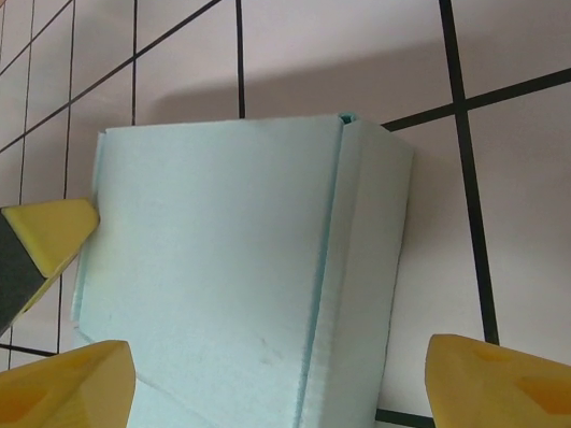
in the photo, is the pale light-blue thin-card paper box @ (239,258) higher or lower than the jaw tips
higher
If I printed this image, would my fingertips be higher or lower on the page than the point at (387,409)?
higher
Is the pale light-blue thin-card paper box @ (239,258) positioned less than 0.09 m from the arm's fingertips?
yep
